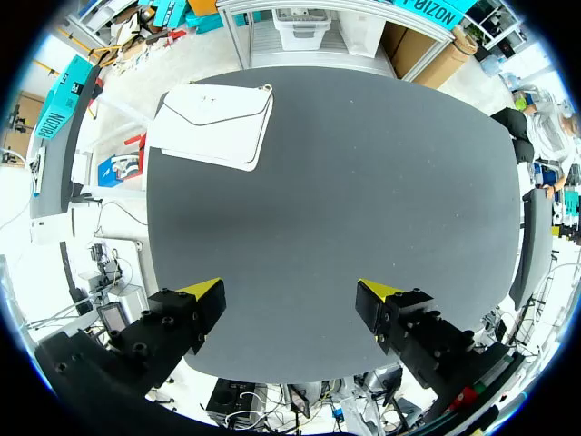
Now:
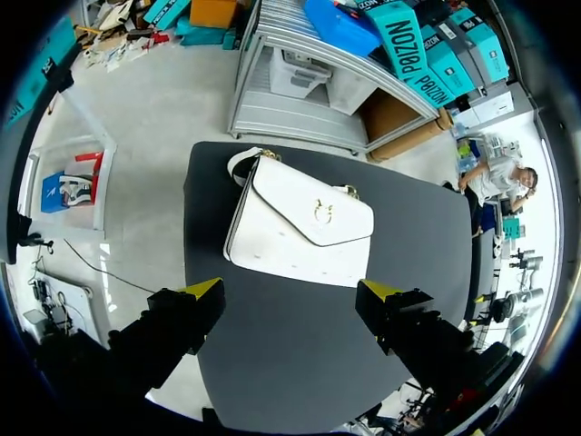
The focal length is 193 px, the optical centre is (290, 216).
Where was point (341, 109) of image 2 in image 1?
[361, 53]
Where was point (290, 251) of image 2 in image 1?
[178, 133]
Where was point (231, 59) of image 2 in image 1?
[245, 32]
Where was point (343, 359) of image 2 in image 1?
[272, 273]
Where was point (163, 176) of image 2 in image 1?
hidden
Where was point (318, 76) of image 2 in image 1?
[318, 25]
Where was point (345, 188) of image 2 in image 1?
[261, 87]
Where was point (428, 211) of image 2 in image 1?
[419, 111]
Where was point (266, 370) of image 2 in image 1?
[189, 257]
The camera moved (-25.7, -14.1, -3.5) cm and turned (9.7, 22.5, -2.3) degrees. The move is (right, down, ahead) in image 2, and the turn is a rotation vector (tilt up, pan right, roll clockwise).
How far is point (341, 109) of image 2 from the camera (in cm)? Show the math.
In image 1: (361, 53)
Lens distortion: too large to triangulate
Estimated depth: about 120.8 cm
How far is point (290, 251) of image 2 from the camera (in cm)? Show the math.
In image 1: (178, 133)
Lens distortion: too large to triangulate
Estimated depth: about 21.5 cm
